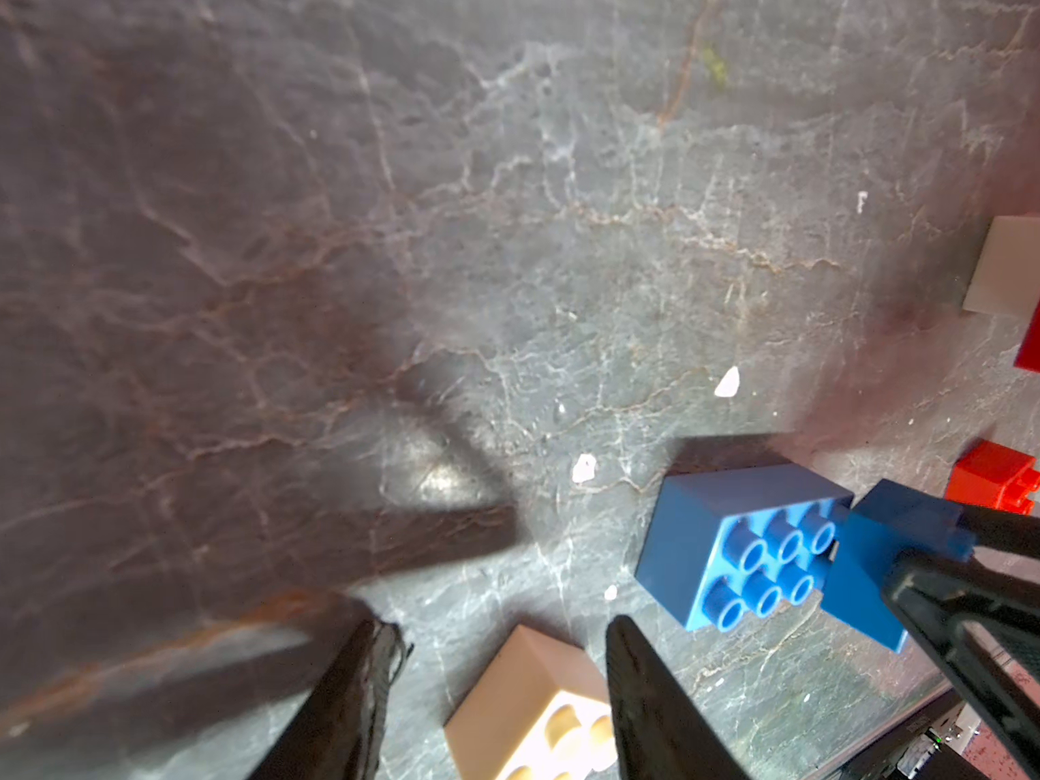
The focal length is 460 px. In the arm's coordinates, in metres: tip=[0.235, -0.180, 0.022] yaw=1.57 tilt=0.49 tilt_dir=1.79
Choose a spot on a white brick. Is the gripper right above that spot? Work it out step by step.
White brick: at (527, 710)
Spot straight below the gripper: (471, 598)
Gap right in the image ≈ 0.006 m
Gap up in the image ≈ -0.020 m
Image right, in the arm's axes = (cos(yaw), sin(yaw)) = (cos(1.57), sin(1.57)) = (0.001, 1.000)
Image up, in the arm's axes = (-sin(yaw), cos(yaw)) = (-1.000, 0.001)
Move = gap right · image right + gap up · image up = 0.006 · (0.001, 1.000) + (-0.020) · (-1.000, 0.001) = (0.020, 0.006) m
New position = tip + move = (0.235, -0.180) + (0.020, 0.006) = (0.255, -0.174) m
Distance to move = √(0.020² + 0.006²) = 0.021 m
Lined up (within 0.02 m)? 0.021 ≥ 0.02, so no
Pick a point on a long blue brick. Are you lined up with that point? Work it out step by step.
Long blue brick: at (717, 541)
Spot straight below the gripper: (471, 598)
Gap right in the image ≈ 0.056 m
Gap up in the image ≈ 0.007 m
Image right, in the arm's axes = (cos(yaw), sin(yaw)) = (cos(1.57), sin(1.57)) = (0.001, 1.000)
Image up, in the arm's axes = (-sin(yaw), cos(yaw)) = (-1.000, 0.001)
Move = gap right · image right + gap up · image up = 0.056 · (0.001, 1.000) + 0.007 · (-1.000, 0.001) = (-0.007, 0.056) m
New position = tip + move = (0.235, -0.180) + (-0.007, 0.056) = (0.228, -0.124) m
Distance to move = √((-0.007)² + 0.056²) = 0.056 m
Lined up (within 0.02 m)? 0.056 ≥ 0.02, so no
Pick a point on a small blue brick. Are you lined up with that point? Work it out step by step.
Small blue brick: at (872, 570)
Spot straight below the gripper: (471, 598)
Gap right in the image ≈ 0.104 m
Gap up in the image ≈ -0.009 m (measured parallel to the ground, though from here the point appears above the landing spot)
Image right, in the arm's axes = (cos(yaw), sin(yaw)) = (cos(1.57), sin(1.57)) = (0.001, 1.000)
Image up, in the arm's axes = (-sin(yaw), cos(yaw)) = (-1.000, 0.001)
Move = gap right · image right + gap up · image up = 0.104 · (0.001, 1.000) + (-0.009) · (-1.000, 0.001) = (0.009, 0.104) m
New position = tip + move = (0.235, -0.180) + (0.009, 0.104) = (0.244, -0.076) m
Distance to move = √(0.009² + 0.104²) = 0.104 m
Lined up (within 0.02 m)? 0.104 ≥ 0.02, so no
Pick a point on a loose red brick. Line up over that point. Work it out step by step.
Loose red brick: at (989, 475)
Spot straight below the gripper: (471, 598)
Gap right in the image ≈ 0.267 m
Gap up in the image ≈ -0.040 m (measured parallel to the ground, though from here the point appears above the landing spot)
Image right, in the arm's axes = (cos(yaw), sin(yaw)) = (cos(1.57), sin(1.57)) = (0.001, 1.000)
Image up, in the arm's axes = (-sin(yaw), cos(yaw)) = (-1.000, 0.001)
Move = gap right · image right + gap up · image up = 0.267 · (0.001, 1.000) + (-0.040) · (-1.000, 0.001) = (0.040, 0.267) m
New position = tip + move = (0.235, -0.180) + (0.040, 0.267) = (0.275, 0.087) m
Distance to move = √(0.040² + 0.267²) = 0.270 m
Already lined up (within 0.02 m)? 0.270 ≥ 0.02, so no
